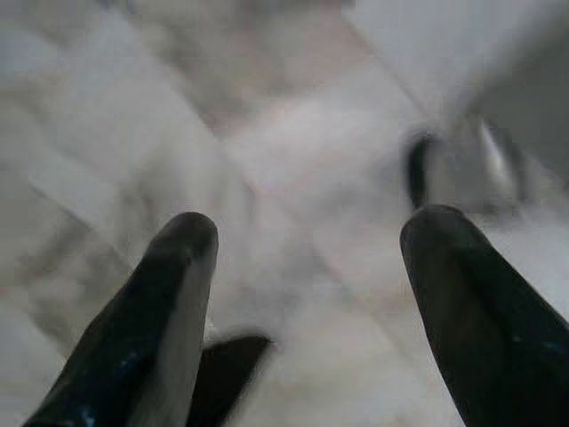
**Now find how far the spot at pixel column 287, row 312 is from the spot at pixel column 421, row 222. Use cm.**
57.0cm or so.

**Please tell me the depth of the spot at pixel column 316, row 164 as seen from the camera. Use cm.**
About 60.6cm.

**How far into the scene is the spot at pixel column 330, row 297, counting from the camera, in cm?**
Depth: 61.7cm.

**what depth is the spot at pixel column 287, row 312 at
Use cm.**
The depth is 64.0cm.

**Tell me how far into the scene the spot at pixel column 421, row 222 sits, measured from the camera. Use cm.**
Approximately 9.7cm.

